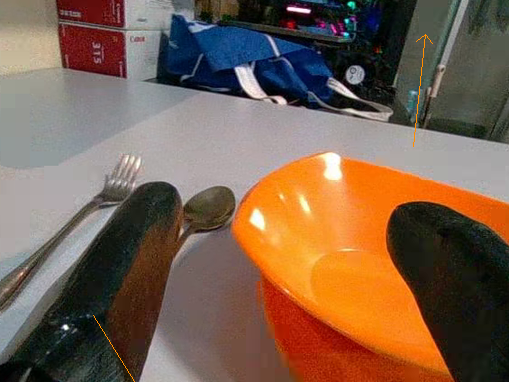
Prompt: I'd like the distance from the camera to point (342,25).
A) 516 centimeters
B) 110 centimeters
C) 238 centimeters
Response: B

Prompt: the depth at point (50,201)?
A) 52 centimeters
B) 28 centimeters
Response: B

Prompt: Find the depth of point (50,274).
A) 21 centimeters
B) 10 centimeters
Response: A

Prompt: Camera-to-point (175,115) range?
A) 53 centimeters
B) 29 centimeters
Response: A

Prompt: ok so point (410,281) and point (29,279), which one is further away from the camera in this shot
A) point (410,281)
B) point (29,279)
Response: B

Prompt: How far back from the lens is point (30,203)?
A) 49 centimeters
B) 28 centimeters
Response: B

